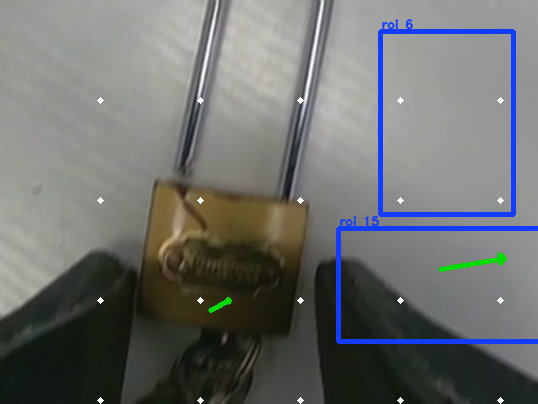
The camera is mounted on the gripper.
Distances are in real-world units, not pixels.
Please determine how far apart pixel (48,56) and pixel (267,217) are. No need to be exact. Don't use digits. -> Two inches.
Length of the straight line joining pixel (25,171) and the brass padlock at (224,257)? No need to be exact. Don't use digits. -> Two inches.
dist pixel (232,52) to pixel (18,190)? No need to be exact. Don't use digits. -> Two inches.
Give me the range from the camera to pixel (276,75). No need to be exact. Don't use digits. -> Six inches.
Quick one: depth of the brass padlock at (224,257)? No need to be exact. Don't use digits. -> Five inches.
